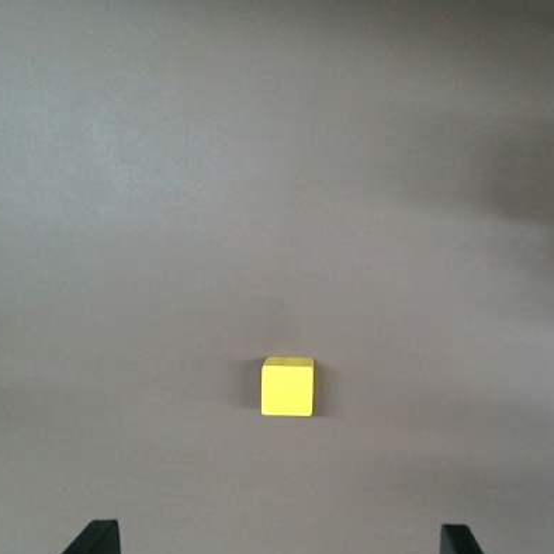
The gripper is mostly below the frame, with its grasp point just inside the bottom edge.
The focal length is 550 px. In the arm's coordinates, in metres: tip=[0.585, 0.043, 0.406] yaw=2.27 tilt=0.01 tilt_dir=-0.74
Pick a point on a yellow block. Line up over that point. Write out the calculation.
Yellow block: at (287, 376)
Spot straight below the gripper: (311, 351)
Gap right in the image ≈ -0.022 m
Gap up in the image ≈ -0.017 m
Image right, in the arm's axes = (cos(yaw), sin(yaw)) = (cos(2.27), sin(2.27)) = (-0.644, 0.765)
Image up, in the arm's axes = (-sin(yaw), cos(yaw)) = (-0.765, -0.644)
Move = gap right × image right + gap up × image up = -0.022 × (-0.644, 0.765) + (-0.017) × (-0.765, -0.644) = (0.027, -0.006) m
Goal = tip + move = (0.585, 0.043) + (0.027, -0.006) = (0.612, 0.037) m
Distance to move = √(0.027² + (-0.006)²) = 0.028 m
Lined up before moving (within 0.02 m)? 0.028 ≥ 0.02, so no
